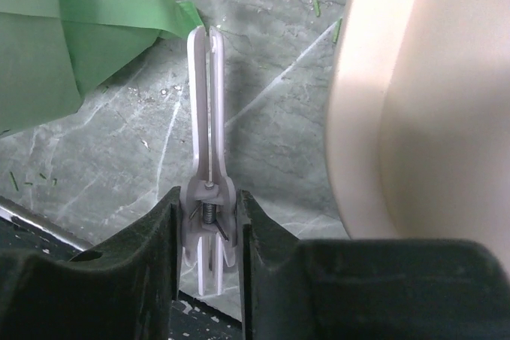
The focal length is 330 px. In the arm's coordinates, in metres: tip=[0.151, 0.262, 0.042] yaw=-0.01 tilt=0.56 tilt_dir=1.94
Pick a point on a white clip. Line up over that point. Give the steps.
White clip: at (207, 193)
Going straight down, the gripper lands at: (213, 198)
Error right in the picture ~ -0.001 m
Error up in the picture ~ 0.005 m
Picture right, in the arm's axes = (cos(yaw), sin(yaw)) = (cos(-0.01), sin(-0.01)) = (1.000, -0.010)
Picture up, in the arm's axes = (-sin(yaw), cos(yaw)) = (0.010, 1.000)
Move = error right * picture right + error up * picture up = -0.001 * (1.000, -0.010) + 0.005 * (0.010, 1.000) = (-0.001, 0.005) m
New position = tip + move = (0.151, 0.262) + (-0.001, 0.005) = (0.150, 0.267) m
Distance to move = sqrt((-0.001)**2 + 0.005**2) = 0.005 m
Lined up already (within 0.02 m)? 0.005 < 0.02, so yes
